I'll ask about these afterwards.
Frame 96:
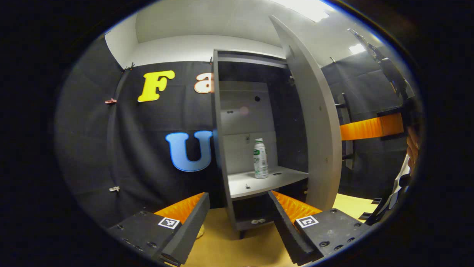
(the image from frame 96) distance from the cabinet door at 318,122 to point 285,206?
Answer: 16.5 in
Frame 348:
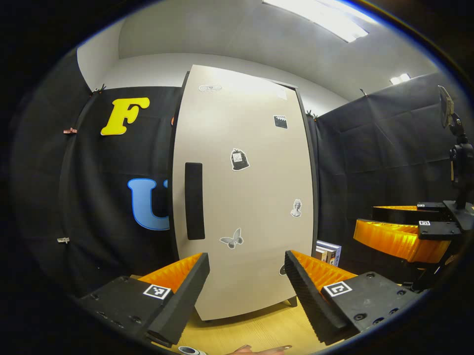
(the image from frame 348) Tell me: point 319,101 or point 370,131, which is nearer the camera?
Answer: Point 370,131
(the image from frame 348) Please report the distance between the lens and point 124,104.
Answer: 27.3 in
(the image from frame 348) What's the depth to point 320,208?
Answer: 42.8 in
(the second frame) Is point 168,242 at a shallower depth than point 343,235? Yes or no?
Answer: Yes
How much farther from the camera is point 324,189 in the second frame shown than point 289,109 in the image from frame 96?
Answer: 19.2 in
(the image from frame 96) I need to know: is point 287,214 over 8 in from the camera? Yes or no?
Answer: No
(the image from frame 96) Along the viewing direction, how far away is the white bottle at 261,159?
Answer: 21.2 in
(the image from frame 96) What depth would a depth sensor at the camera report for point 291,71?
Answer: 19.1 in
